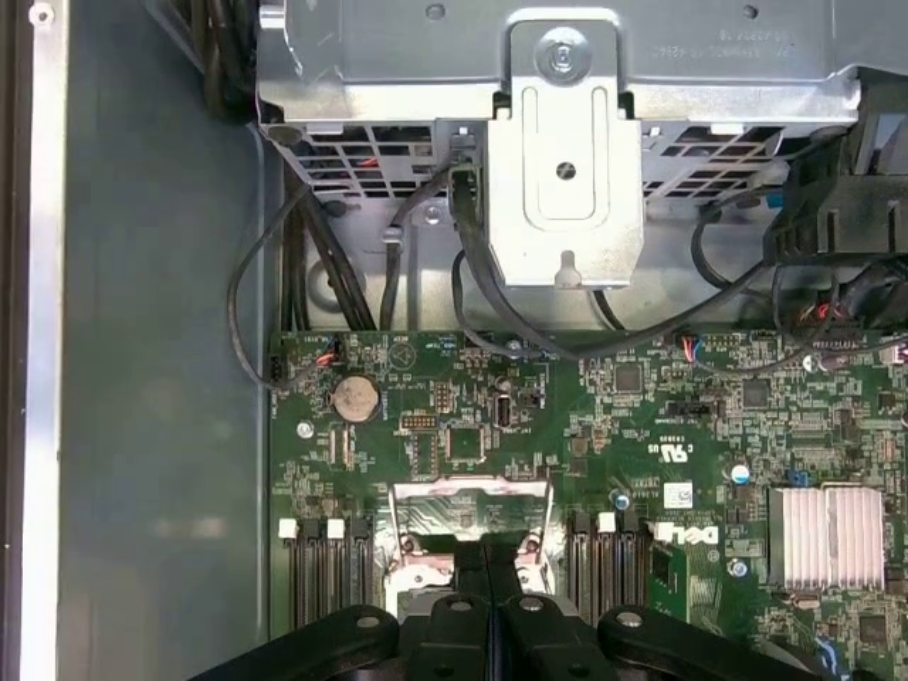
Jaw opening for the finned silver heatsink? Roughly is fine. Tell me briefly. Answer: roughly 5cm
